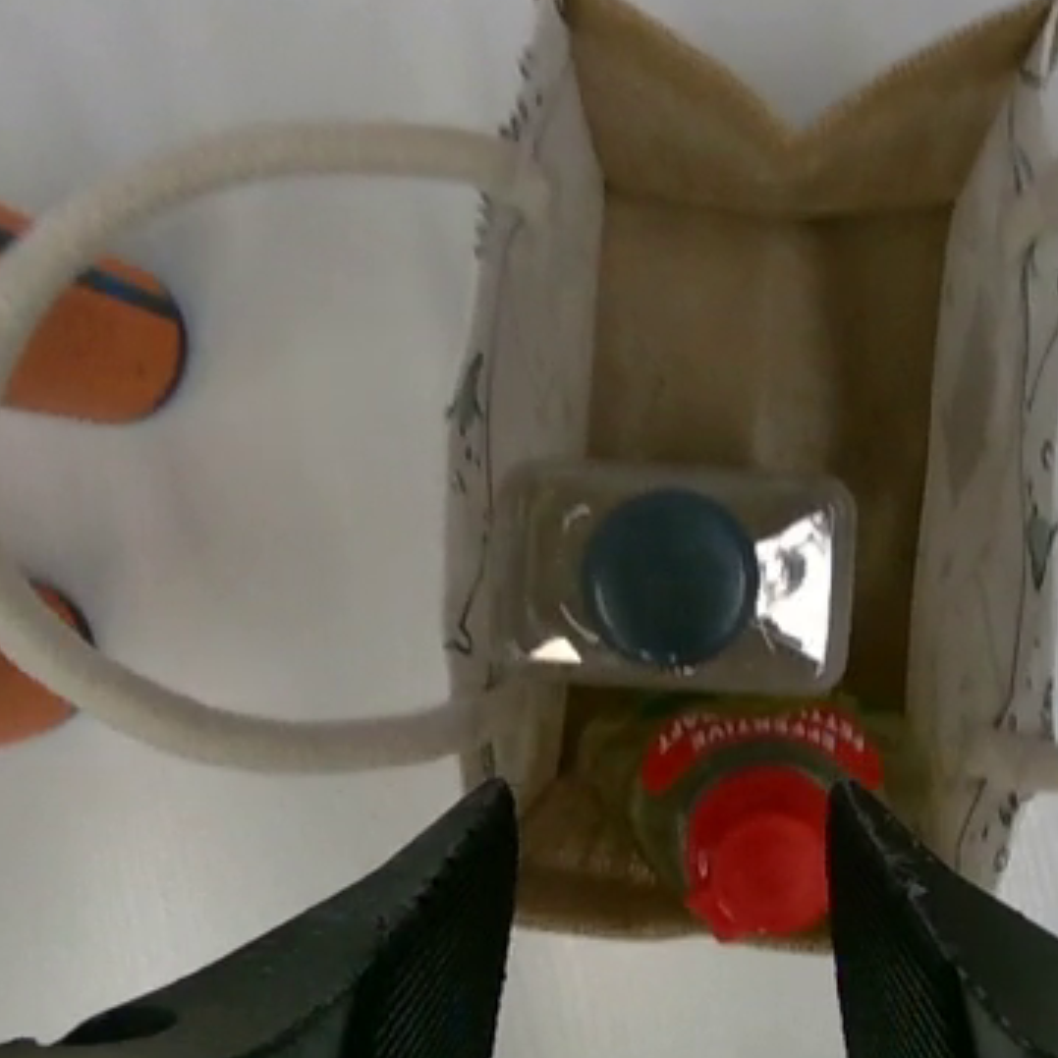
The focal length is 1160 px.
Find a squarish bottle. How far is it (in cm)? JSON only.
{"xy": [676, 570], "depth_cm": 21.8}
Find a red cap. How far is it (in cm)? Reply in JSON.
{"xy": [755, 856], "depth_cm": 20.4}
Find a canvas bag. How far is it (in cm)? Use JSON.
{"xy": [755, 243], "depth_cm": 38.4}
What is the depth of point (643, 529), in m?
0.218
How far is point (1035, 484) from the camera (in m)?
0.245
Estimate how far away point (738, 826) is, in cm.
20.6
